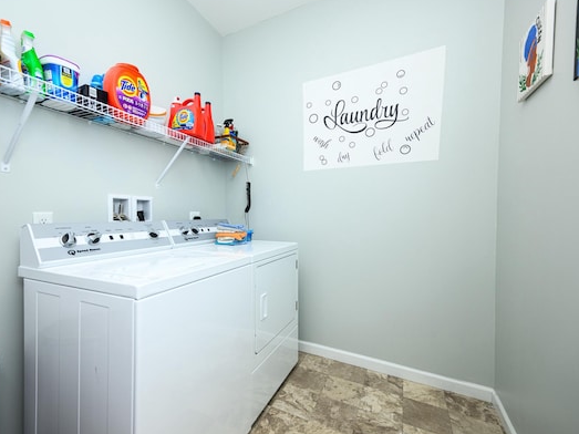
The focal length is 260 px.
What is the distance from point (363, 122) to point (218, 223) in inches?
54.1

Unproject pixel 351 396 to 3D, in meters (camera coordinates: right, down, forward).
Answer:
(0.39, 1.17, 1.70)

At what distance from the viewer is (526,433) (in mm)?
1269

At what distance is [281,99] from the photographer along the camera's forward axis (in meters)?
2.27

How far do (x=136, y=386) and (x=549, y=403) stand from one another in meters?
1.54

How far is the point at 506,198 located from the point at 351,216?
901 millimetres

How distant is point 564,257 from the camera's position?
3.40ft

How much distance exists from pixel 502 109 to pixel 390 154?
2.12ft

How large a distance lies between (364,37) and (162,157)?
175 centimetres

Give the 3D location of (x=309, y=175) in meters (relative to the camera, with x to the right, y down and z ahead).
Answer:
(0.15, -0.34, 2.18)

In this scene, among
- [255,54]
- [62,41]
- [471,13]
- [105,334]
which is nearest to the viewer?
[105,334]

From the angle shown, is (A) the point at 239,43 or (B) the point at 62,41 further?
(A) the point at 239,43

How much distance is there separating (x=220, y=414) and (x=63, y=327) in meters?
0.75

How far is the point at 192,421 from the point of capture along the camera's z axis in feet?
3.16

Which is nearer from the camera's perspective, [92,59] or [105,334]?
[105,334]

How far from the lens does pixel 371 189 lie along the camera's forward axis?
6.55ft

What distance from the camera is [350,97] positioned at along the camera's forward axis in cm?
204

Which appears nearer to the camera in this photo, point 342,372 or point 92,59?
point 92,59

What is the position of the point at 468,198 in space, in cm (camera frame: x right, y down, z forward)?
(114, -12, 176)

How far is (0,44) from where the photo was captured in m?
0.95

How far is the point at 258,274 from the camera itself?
55.9 inches

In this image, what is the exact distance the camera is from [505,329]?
1548 mm

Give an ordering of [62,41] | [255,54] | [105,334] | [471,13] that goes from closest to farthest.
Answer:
[105,334], [62,41], [471,13], [255,54]
